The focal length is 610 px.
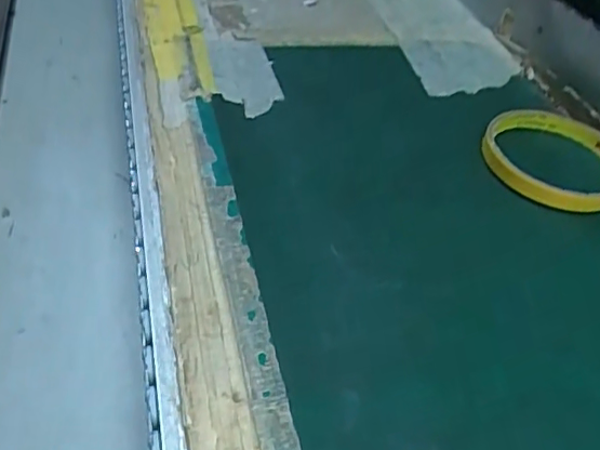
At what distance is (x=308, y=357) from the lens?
9.65 inches

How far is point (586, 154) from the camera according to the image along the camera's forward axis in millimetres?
384

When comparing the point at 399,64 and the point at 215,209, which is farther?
the point at 399,64

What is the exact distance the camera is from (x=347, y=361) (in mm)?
247

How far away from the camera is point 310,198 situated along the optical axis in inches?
12.32

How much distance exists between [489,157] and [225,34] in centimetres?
19.6

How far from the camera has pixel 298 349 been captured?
0.248 m

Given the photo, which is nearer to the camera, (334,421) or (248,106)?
(334,421)

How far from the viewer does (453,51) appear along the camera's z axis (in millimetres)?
443

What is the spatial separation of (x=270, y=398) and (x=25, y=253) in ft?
0.918

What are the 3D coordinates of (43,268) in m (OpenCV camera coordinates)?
(-0.179, 0.031, 0.424)

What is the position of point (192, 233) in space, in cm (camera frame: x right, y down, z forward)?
(-5.0, 0.4, 28.3)

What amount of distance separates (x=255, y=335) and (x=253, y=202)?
0.255ft

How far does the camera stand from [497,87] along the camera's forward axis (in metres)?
0.420

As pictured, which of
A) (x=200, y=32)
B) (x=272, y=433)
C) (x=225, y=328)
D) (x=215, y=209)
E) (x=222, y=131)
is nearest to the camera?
(x=272, y=433)

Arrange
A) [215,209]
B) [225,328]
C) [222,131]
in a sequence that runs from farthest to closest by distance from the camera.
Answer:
1. [222,131]
2. [215,209]
3. [225,328]

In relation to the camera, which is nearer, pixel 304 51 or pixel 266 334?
pixel 266 334

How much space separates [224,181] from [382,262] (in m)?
0.089

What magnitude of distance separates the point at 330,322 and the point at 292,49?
8.65 inches

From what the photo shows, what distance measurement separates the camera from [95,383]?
1.193ft

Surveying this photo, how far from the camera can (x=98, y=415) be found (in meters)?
0.349

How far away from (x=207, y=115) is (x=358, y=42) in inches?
5.53

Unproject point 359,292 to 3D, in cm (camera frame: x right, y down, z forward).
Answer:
(2.7, 3.1, 27.9)
